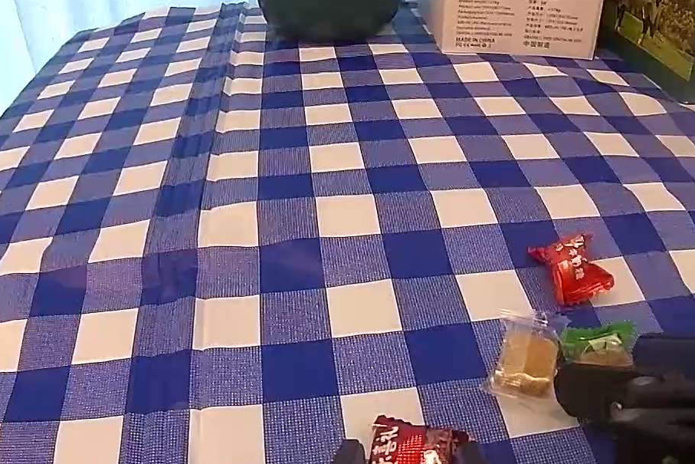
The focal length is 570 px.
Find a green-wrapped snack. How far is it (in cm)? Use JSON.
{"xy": [604, 343], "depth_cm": 20.7}
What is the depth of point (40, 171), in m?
0.287
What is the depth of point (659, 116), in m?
0.362
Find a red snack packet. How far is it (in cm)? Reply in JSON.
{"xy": [579, 281], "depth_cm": 23.2}
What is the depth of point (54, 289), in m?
0.224
